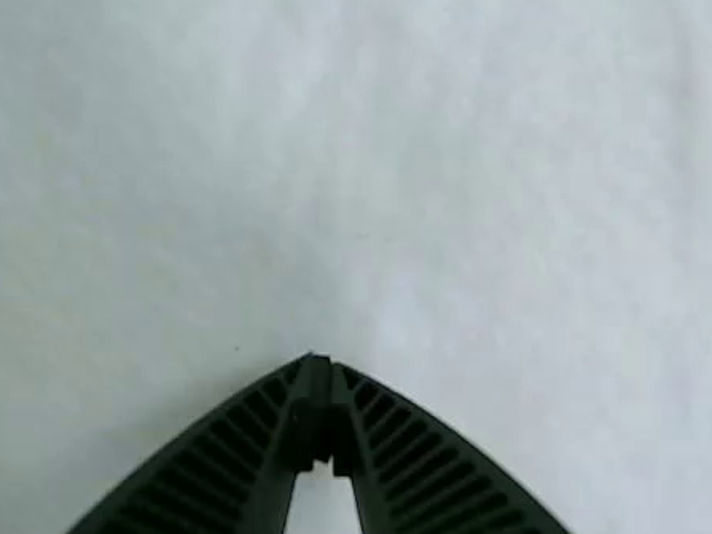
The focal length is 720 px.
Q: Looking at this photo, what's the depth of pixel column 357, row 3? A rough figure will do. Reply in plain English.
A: Maybe 13 cm.
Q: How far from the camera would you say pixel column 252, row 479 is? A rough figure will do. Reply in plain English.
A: About 10 cm from the camera.
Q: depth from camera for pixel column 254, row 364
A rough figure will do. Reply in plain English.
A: 13 cm.
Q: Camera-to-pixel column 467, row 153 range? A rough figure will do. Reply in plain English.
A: 13 cm, roughly.
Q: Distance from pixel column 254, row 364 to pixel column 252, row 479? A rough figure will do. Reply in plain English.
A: The distance is about 4 cm.
